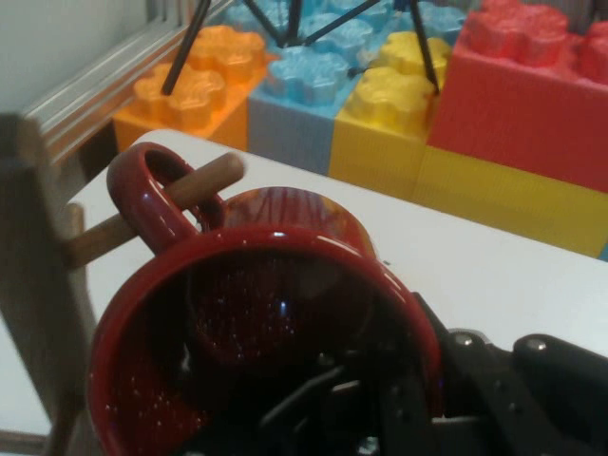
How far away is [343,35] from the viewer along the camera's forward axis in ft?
3.439

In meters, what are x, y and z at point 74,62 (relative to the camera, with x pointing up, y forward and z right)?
(0.248, 0.869, -0.344)

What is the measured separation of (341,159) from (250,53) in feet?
0.774

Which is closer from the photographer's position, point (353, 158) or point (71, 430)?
point (71, 430)

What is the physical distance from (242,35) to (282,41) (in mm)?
74

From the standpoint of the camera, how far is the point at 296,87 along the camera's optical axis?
3.052 ft

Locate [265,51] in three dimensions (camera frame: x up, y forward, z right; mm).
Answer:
(310, 1016, -69)

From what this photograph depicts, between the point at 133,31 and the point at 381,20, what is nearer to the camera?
the point at 133,31

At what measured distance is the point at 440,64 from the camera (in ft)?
3.307

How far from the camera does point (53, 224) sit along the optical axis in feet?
0.547

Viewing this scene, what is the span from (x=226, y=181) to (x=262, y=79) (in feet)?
2.758

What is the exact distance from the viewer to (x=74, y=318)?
0.630ft

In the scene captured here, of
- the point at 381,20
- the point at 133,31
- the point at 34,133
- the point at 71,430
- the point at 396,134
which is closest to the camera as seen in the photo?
the point at 34,133

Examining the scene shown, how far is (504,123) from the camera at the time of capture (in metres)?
0.808

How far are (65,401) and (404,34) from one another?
995 millimetres

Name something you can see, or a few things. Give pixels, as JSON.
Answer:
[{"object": "red mug", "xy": [265, 313]}]

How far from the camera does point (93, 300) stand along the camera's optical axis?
1.645 ft

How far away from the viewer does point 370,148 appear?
0.921 meters
